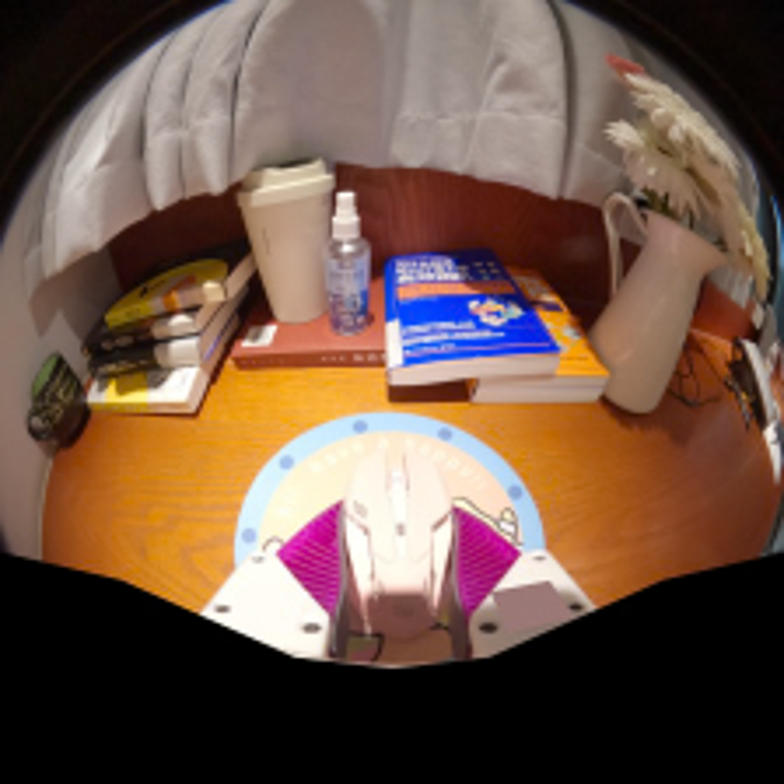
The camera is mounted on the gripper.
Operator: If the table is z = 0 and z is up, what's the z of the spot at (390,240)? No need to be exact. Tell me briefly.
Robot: It's 70 millimetres up.
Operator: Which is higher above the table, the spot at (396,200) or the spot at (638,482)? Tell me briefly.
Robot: The spot at (396,200) is higher.
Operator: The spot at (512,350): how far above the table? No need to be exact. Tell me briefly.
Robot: Its height is 58 millimetres.
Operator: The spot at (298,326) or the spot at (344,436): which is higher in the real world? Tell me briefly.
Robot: It's the spot at (298,326).
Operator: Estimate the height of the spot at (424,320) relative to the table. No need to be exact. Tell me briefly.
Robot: It's 50 millimetres up.
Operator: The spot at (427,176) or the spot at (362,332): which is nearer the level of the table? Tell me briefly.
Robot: It's the spot at (362,332).
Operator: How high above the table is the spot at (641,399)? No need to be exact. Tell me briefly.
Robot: It's 25 millimetres up.
